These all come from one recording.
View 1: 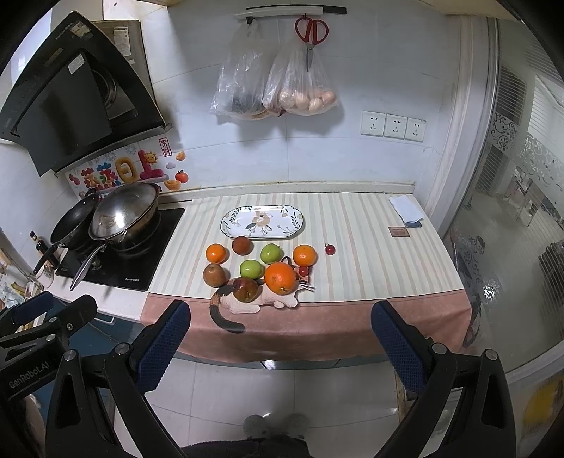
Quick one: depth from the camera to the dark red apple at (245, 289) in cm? about 52.1 centimetres
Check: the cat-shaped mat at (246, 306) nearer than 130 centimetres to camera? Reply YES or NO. YES
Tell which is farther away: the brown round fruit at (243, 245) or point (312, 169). point (312, 169)
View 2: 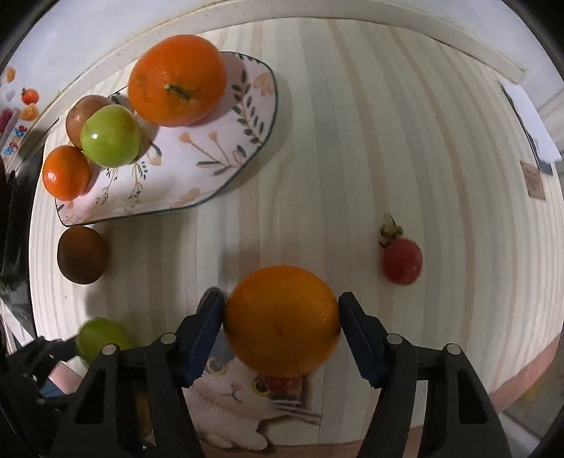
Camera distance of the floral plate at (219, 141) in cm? about 15.2 centimetres
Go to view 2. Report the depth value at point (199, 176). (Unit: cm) about 14.9 centimetres
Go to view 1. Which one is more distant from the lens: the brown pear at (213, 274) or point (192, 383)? point (192, 383)
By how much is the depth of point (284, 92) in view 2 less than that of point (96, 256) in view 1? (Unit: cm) 49.9 centimetres
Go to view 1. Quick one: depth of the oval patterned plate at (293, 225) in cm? about 72.8 centimetres
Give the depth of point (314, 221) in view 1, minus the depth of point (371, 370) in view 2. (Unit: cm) 68.1 centimetres
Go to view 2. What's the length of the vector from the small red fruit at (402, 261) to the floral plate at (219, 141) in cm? about 15.6 centimetres
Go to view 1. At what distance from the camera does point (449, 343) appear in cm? about 53.4 centimetres
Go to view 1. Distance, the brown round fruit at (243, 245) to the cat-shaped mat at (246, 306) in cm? about 18.7 centimetres
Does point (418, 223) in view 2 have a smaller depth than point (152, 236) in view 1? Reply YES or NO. YES
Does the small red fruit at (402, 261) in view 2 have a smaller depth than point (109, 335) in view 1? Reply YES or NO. YES
